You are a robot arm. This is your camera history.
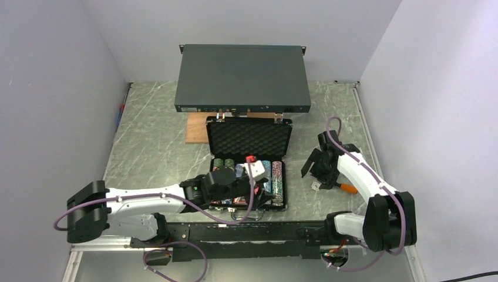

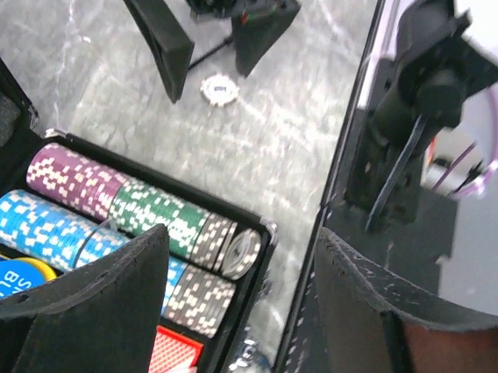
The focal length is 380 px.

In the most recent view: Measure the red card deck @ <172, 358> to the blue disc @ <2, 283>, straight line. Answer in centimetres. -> 12.1cm
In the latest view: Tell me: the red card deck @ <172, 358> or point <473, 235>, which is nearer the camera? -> the red card deck @ <172, 358>
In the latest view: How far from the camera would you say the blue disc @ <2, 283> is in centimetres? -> 24.7cm
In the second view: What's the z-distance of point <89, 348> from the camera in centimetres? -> 7.7cm
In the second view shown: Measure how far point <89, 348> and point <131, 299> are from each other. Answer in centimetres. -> 2.4cm
